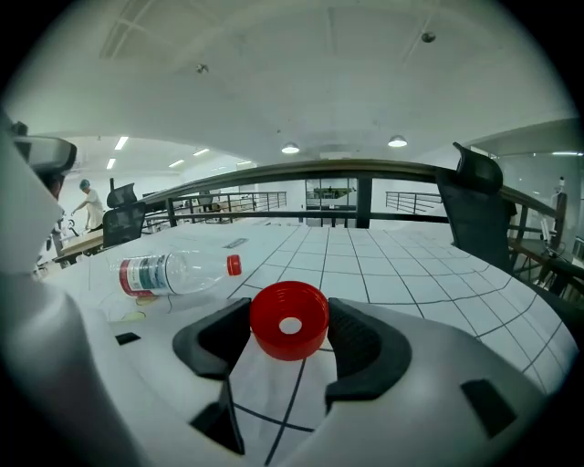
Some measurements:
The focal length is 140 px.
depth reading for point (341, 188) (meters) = 6.92
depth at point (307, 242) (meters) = 0.37
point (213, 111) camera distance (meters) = 2.31
